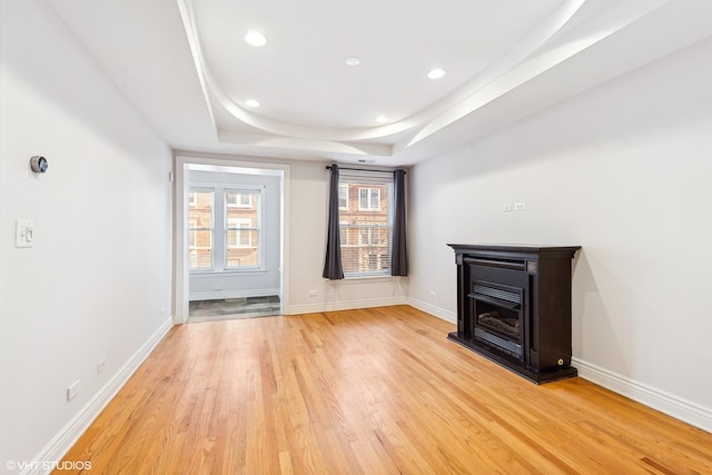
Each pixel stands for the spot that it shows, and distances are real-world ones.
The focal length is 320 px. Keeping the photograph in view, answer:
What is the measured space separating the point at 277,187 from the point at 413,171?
2919 millimetres

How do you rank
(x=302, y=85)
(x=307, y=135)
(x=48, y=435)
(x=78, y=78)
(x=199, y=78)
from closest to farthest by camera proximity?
1. (x=48, y=435)
2. (x=78, y=78)
3. (x=199, y=78)
4. (x=302, y=85)
5. (x=307, y=135)

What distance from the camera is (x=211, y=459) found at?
1.73m

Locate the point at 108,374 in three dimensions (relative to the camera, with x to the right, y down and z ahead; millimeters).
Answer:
(-1865, 1031, 2379)

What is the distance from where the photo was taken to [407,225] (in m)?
5.61

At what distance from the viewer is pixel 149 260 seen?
11.1ft

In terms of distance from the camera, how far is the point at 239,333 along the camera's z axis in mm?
4035

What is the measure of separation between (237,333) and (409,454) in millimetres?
2897

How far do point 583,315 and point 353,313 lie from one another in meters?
3.14

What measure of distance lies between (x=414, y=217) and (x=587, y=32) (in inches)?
141

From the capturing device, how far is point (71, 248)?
192cm

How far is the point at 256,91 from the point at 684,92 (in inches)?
139

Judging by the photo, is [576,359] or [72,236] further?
[576,359]

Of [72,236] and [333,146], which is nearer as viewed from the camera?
[72,236]

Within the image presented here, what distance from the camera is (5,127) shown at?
138cm

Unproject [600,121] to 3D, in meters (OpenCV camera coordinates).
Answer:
(2.02, -0.96, 2.62)

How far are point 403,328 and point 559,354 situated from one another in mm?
1831

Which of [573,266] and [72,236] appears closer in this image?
[72,236]

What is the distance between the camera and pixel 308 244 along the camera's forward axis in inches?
201

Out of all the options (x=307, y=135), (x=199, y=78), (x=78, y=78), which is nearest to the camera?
(x=78, y=78)

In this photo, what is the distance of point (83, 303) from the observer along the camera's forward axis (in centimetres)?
206

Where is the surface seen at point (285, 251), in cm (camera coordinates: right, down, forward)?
(-111, 23, 496)

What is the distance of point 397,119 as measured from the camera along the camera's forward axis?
4172 mm
